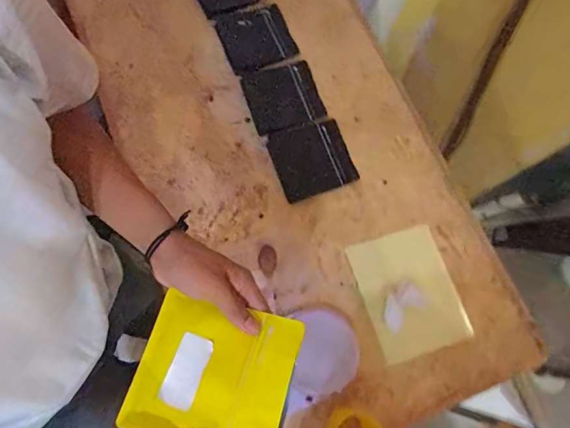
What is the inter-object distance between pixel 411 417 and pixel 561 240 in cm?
98.0

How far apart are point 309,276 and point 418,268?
7.50 inches

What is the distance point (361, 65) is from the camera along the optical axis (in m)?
0.87

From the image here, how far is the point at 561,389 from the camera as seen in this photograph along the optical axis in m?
1.40

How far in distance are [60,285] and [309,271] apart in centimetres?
45.3

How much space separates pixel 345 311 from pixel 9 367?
0.53 m

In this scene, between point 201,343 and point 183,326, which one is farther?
point 201,343

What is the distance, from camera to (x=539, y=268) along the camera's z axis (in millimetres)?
1656

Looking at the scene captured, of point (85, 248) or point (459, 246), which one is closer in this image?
point (85, 248)

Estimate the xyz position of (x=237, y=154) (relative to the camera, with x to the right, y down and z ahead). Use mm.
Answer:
(-91, -113, 782)

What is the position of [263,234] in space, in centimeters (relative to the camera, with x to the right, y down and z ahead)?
(-3.9, 3.8, 76.0)

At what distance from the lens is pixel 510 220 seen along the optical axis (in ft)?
5.14

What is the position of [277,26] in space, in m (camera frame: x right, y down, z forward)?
(-0.016, -0.400, 0.884)

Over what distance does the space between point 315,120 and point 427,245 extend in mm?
318

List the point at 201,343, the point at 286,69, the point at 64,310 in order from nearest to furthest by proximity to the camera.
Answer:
the point at 64,310, the point at 201,343, the point at 286,69

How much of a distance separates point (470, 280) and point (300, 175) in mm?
371

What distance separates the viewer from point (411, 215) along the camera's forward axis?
0.78 m

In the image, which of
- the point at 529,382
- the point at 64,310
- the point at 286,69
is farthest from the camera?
the point at 529,382

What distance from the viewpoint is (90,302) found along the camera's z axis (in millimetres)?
424

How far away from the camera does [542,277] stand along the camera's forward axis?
5.399 ft

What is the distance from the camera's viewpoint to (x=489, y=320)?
0.77 m

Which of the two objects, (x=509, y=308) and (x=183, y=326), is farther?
(x=509, y=308)

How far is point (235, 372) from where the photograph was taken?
37.3cm
